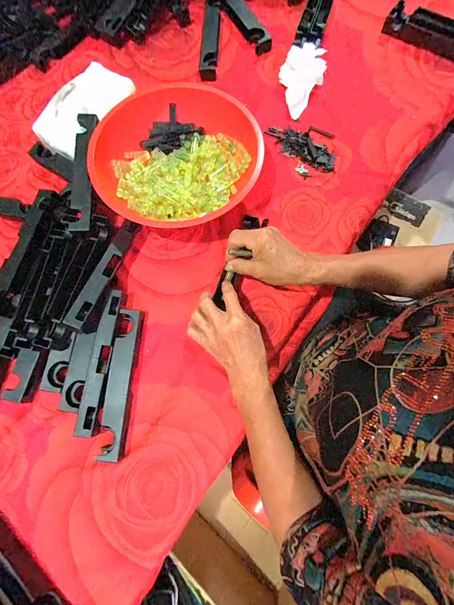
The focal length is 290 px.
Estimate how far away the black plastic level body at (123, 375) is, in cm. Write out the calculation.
Edge pixels: (132, 310), (108, 462)
Physical span ≈ 20.9 cm
Span in pixels = √((132 - 108)² + (462 - 310)²) = 154 px
Distance = focal length × physical span / span in pixels = 290 × 20.9 / 154 = 39.4 cm
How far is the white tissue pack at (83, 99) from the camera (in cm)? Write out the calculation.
Edge pixels: (115, 72), (46, 148)
Physical span ≈ 16.8 cm
Span in pixels = √((115 - 46)² + (148 - 72)²) = 103 px
Distance = focal length × physical span / span in pixels = 290 × 16.8 / 103 = 47.3 cm
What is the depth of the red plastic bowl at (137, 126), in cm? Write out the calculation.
Edge pixels: (86, 156), (264, 155)
Physical span ≈ 28.0 cm
Span in pixels = √((264 - 86)² + (156 - 155)²) = 178 px
Distance = focal length × physical span / span in pixels = 290 × 28.0 / 178 = 45.6 cm
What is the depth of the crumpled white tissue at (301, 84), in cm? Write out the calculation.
Edge pixels: (325, 49), (291, 117)
Physical span ≈ 13.5 cm
Span in pixels = √((325 - 291)² + (117 - 49)²) = 76 px
Distance = focal length × physical span / span in pixels = 290 × 13.5 / 76 = 51.5 cm
